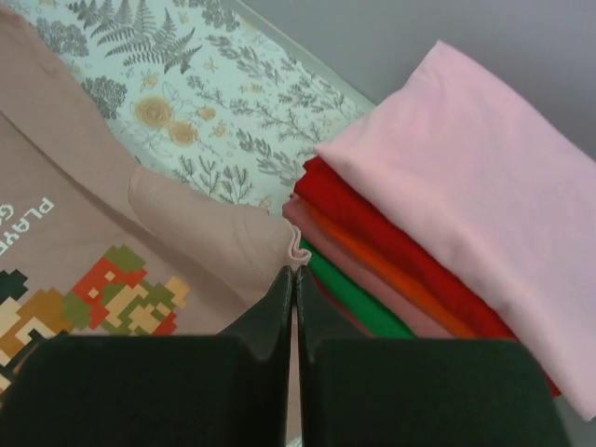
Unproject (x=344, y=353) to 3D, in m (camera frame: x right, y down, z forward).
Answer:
(0.004, 0.011, 0.033)

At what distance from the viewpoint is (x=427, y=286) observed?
0.268 meters

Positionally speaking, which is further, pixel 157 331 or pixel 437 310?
pixel 157 331

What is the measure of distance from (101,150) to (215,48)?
0.645 feet

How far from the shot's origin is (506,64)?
0.356 m

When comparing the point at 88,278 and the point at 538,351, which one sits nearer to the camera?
the point at 538,351

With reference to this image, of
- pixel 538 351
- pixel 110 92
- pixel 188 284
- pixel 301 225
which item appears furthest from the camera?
pixel 110 92

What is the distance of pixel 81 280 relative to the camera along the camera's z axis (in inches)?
13.23

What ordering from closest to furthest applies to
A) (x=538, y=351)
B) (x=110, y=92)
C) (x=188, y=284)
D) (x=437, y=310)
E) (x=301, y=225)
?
(x=538, y=351) → (x=437, y=310) → (x=301, y=225) → (x=188, y=284) → (x=110, y=92)

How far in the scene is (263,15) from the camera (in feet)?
1.577

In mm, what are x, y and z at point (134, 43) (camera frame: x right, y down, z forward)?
(-192, -216, 424)

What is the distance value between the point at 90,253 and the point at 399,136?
0.296 metres

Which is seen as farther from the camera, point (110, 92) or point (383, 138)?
point (110, 92)

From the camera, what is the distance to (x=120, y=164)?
0.341 metres

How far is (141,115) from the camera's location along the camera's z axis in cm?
40.0

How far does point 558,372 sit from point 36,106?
1.605 ft

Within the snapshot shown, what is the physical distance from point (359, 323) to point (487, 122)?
20.2 centimetres

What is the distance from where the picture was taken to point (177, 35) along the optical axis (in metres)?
0.440

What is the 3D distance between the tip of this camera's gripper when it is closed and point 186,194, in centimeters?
12.1

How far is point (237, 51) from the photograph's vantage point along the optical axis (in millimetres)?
451

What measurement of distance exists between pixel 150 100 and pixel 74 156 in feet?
0.350

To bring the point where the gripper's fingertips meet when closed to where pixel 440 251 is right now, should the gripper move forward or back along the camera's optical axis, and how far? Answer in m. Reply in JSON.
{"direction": "forward", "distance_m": 0.096}

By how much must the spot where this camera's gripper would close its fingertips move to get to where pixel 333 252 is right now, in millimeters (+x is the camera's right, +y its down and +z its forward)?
(32, 3, 168)

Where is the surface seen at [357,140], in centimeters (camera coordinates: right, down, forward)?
(4.3, -6.3, 26.5)

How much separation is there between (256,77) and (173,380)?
1.511 ft

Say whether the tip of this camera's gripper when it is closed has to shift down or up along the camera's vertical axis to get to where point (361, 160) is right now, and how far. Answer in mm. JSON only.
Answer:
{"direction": "up", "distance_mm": 66}

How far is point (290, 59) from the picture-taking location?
18.35 inches
